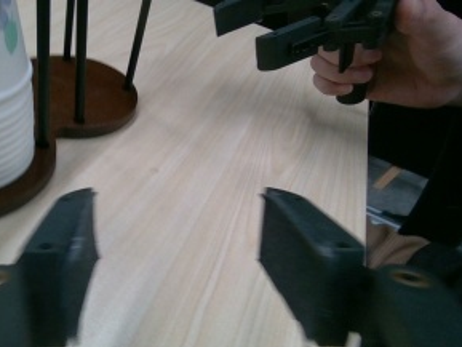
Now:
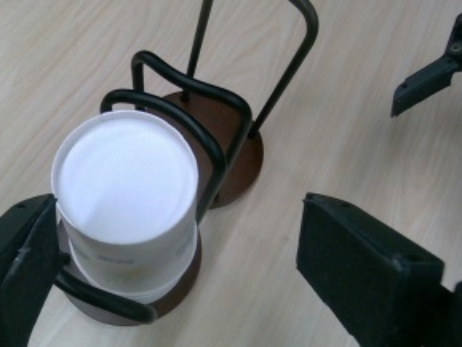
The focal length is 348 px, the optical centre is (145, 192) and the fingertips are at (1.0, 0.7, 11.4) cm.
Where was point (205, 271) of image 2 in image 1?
[58, 185]
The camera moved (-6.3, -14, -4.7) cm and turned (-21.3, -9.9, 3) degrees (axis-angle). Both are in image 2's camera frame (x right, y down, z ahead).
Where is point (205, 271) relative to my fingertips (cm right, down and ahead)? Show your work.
Match in image 1: (58, 185)
Lens distortion: small
Corrected for the turn = (58, 185) rotated by (21.3, 9.9, -3) degrees = (112, 54)
Disparity in y = 54 - 271 = -217 px
Pixels from centre = 54 - 192 = -138 px
Depth = (focal length * move down - pixels from centre * move ahead) / disparity = (348 * (-14) - (-138) * (-4.7)) / (-217) = (-4872 - 648.6) / (-217) = -5520.6 / (-217) = 25.4 cm
Right of the camera = (x - centre x) * depth / focal length = (205 - 145) * 25.4 / 348 = 4.4 cm
Down from the camera = (y - centre y) * depth / focal length = (271 - 192) * 25.4 / 348 = 5.8 cm
From the fingertips = (right, down, depth) - fingertips = (4.4, 5.8, 25.4) - (1.0, 0.7, 11.4) = (3.4, 5.1, 14.0) cm
Between the fingers? no
